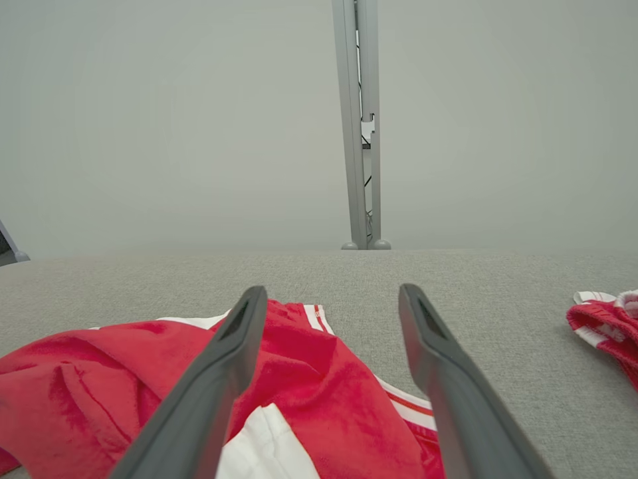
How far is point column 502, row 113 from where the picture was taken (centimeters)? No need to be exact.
about 58 cm
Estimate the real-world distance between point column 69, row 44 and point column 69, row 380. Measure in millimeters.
about 773 mm
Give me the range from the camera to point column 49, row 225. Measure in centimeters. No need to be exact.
about 89 cm
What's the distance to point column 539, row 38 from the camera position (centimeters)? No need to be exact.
about 52 cm
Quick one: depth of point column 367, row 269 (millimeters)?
about 379 mm
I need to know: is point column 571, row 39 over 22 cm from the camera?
yes
